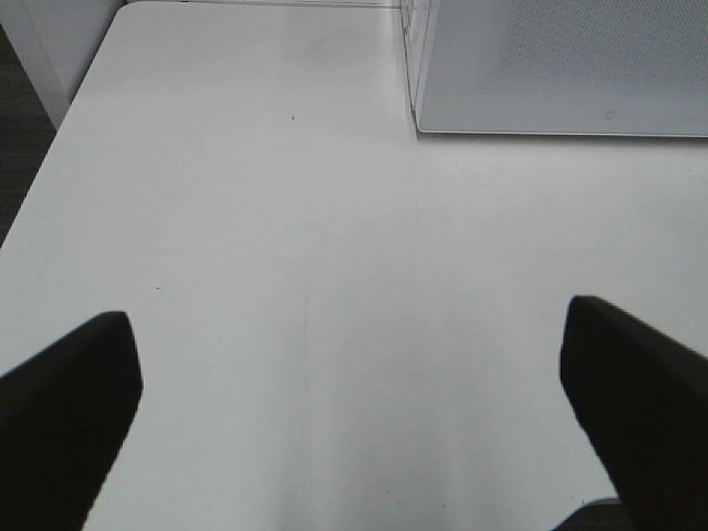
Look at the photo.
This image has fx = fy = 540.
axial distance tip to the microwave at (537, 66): 0.393 m
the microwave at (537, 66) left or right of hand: right
